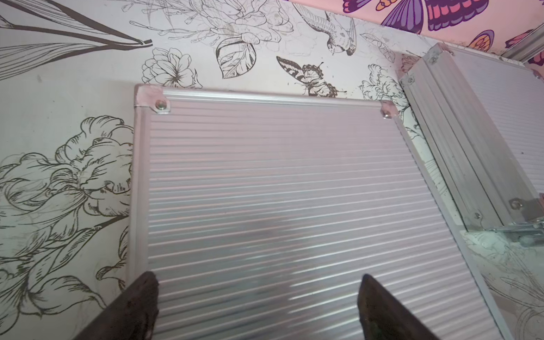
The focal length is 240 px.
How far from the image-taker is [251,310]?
0.115 metres

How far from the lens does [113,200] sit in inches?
6.30

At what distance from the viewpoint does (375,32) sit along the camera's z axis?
0.387 m

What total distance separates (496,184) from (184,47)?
0.338 metres

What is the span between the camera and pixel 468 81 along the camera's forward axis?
27.7 centimetres

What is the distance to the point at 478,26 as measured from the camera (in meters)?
0.500

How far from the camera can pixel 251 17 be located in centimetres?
29.4

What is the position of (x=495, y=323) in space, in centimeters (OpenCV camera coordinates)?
(13.2, 8.4, 15.5)

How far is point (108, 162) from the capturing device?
0.549 ft

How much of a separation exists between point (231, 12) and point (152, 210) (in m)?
0.268

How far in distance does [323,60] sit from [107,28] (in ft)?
0.810

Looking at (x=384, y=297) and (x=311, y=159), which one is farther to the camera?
(x=311, y=159)

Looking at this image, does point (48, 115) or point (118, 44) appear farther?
point (118, 44)

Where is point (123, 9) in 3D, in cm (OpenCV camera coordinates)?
(-15.5, -15.7, 22.8)

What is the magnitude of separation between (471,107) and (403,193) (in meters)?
0.180

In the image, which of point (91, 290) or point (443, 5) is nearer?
point (91, 290)

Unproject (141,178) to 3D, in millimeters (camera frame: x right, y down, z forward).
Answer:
(-65, 4, 115)

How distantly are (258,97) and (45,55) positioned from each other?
7.32 inches

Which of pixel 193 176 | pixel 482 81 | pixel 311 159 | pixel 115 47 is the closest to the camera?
pixel 193 176

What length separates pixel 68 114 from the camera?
17.0 cm

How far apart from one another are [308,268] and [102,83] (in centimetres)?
20.9

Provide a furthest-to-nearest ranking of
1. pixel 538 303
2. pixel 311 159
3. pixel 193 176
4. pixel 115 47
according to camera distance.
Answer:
pixel 538 303
pixel 115 47
pixel 311 159
pixel 193 176

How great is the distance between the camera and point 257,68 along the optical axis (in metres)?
0.260
